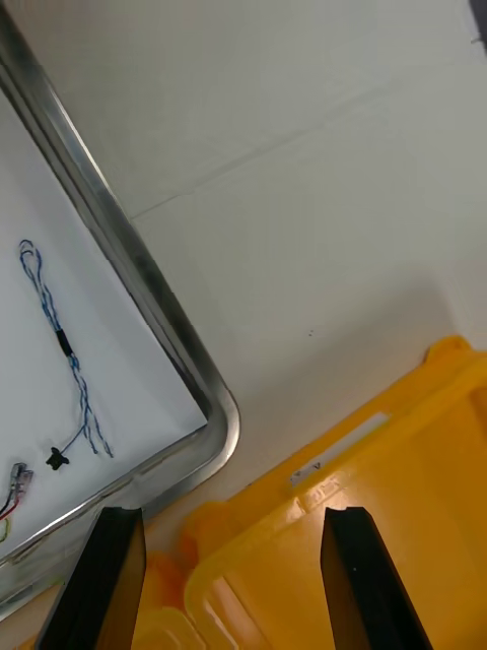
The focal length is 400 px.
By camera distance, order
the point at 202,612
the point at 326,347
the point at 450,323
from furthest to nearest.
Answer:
the point at 450,323 → the point at 326,347 → the point at 202,612

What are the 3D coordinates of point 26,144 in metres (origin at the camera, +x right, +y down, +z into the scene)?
(-0.130, -0.113, 0.249)

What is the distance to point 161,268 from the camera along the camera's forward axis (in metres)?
0.279

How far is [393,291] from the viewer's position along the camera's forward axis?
33.4 cm

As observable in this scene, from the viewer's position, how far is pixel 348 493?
33.4cm

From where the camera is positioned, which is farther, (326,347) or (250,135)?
(326,347)

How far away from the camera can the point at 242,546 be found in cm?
24.1

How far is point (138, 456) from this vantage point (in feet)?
0.929

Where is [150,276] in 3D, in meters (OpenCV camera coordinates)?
(-0.055, -0.032, 0.264)

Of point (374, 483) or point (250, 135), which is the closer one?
point (250, 135)

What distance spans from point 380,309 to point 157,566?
26.0 cm

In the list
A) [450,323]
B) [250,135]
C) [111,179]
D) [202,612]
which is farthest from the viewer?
[450,323]

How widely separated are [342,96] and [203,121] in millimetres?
114

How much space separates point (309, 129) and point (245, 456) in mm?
254

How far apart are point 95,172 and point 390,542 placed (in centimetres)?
38.0

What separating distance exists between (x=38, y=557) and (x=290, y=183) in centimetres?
31.3

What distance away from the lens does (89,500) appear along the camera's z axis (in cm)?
27.6

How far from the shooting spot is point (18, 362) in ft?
0.843

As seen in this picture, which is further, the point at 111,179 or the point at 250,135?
the point at 250,135

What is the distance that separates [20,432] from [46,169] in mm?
171

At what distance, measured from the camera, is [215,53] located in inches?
10.93

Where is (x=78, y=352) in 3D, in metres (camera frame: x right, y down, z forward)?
(-0.104, 0.019, 0.267)

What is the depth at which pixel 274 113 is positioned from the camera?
0.293m
